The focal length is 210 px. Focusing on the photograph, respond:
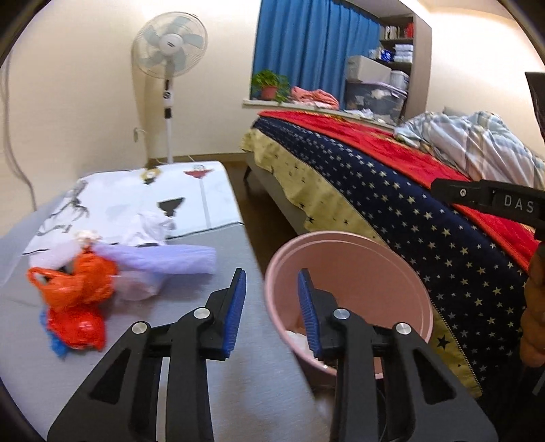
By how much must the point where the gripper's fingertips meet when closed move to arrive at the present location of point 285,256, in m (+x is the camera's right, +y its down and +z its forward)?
(0.020, 0.015, 0.171)

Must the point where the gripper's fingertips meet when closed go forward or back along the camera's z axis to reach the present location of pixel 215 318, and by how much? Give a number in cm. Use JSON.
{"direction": "back", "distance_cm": 5.4}

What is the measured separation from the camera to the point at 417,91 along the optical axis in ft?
5.552

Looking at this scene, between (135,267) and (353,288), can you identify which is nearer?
(135,267)

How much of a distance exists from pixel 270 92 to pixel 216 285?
5.903ft

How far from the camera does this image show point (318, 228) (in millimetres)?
506

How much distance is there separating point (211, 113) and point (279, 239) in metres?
1.067

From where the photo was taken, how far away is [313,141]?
1.742ft

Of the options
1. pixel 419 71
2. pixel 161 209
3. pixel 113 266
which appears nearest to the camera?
pixel 113 266

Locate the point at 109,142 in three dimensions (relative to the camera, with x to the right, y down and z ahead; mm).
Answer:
(-706, -343, 657)

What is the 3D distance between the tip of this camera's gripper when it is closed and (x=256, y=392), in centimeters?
11.1

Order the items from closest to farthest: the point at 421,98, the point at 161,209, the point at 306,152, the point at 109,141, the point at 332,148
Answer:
the point at 161,209
the point at 332,148
the point at 306,152
the point at 109,141
the point at 421,98

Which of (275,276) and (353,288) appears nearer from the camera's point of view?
(275,276)

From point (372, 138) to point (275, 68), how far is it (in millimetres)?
1922

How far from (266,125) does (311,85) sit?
1620 millimetres

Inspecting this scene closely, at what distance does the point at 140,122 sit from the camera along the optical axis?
1075 millimetres

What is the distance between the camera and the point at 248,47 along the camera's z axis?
111.8cm

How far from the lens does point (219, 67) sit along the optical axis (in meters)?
1.148

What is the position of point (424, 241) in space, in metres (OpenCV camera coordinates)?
(0.231, 0.030, 0.258)

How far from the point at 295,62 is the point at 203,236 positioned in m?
2.313

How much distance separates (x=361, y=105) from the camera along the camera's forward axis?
1973mm

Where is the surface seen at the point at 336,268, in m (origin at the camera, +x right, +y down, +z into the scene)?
(0.116, 0.084, 0.362)

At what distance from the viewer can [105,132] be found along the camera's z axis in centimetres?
60.5

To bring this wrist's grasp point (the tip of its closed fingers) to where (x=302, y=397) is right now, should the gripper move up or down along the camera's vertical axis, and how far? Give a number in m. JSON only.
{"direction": "down", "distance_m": 0.115}

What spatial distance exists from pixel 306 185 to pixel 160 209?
37.2 cm

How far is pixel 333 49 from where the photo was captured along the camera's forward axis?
1752 mm

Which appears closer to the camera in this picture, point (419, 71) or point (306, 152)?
point (306, 152)
